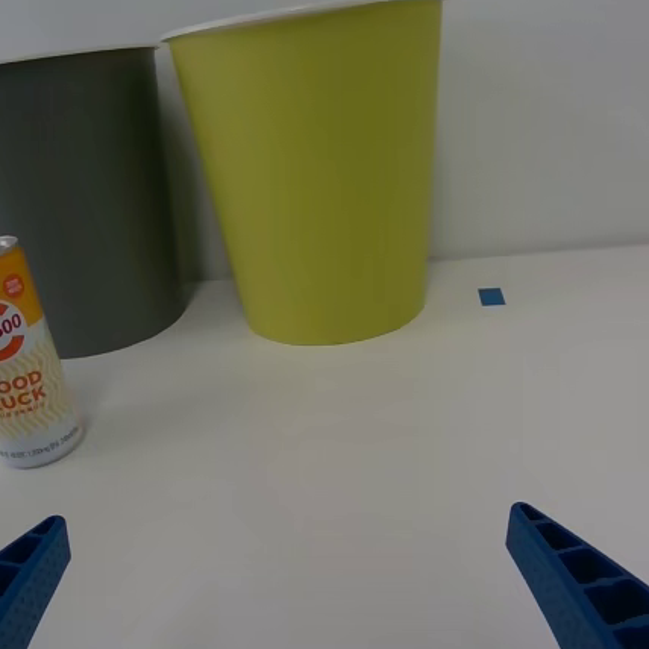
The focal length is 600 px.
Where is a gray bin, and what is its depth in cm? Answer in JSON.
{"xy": [70, 219], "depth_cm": 45.0}
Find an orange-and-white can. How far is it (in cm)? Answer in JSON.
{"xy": [3, 352], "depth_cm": 33.2}
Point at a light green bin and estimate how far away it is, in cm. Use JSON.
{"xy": [316, 164], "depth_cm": 39.4}
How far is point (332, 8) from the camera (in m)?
0.34
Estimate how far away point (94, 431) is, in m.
0.40
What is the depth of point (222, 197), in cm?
44.3
